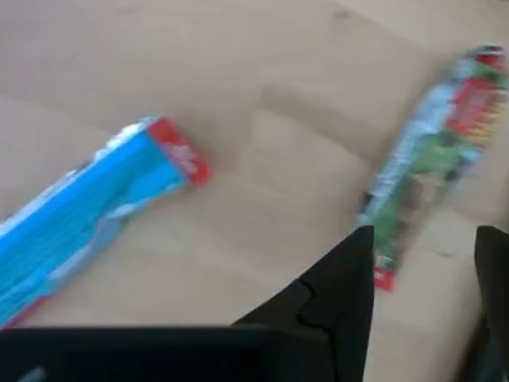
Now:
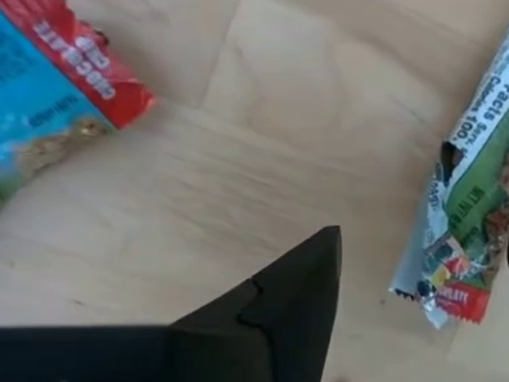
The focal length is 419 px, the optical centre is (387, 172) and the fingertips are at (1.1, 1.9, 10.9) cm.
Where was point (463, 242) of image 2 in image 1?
[377, 246]
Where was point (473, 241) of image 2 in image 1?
[382, 245]
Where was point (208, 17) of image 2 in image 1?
[239, 124]
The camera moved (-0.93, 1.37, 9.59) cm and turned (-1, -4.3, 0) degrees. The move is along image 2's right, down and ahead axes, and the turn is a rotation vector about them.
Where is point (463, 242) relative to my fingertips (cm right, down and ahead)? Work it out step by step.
In image 1: (377, 246)
Lens distortion: small
Without the rotation = (377, 246) rotated by (1, 4.3, 0) degrees = (408, 239)
Parallax in x = 408 - 463 = -55 px
Pixels from centre = 408 - 387 = 21 px
Depth = (focal length * move right - pixels from centre * move ahead) / parallax = (419 * (-0.93) - 21 * 9.59) / (-55) = (-389.67 - 201.39) / (-55) = -591.06 / (-55) = 10.7 cm
Right of the camera = (x - centre x) * depth / focal length = (463 - 387) * 10.7 / 419 = 1.9 cm
Down from the camera = (y - centre y) * depth / focal length = (242 - 172) * 10.7 / 419 = 1.8 cm
From the fingertips = (right, down, depth) - fingertips = (1.9, 1.8, 10.7) - (1.1, 1.9, 10.9) = (0.8, -0.1, -0.2) cm
Would closing now pinch that exact spot? yes
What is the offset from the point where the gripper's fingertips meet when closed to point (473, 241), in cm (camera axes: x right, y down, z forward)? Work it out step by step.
In image 1: (382, 245)
Lens distortion: small
Without the rotation = (382, 245) rotated by (1, 4.3, 0) degrees = (413, 238)
Parallax in x = 413 - 473 = -60 px
Pixels from centre = 413 - 387 = 26 px
Depth = (focal length * move right - pixels from centre * move ahead) / parallax = (419 * (-0.93) - 26 * 9.59) / (-60) = (-389.67 - 249.34) / (-60) = -639.01 / (-60) = 10.7 cm
Right of the camera = (x - centre x) * depth / focal length = (473 - 387) * 10.7 / 419 = 2.2 cm
Down from the camera = (y - centre y) * depth / focal length = (241 - 172) * 10.7 / 419 = 1.8 cm
From the fingertips = (right, down, depth) - fingertips = (2.2, 1.8, 10.7) - (1.1, 1.9, 10.9) = (1.1, -0.1, -0.2) cm
Would closing now pinch that exact spot? yes
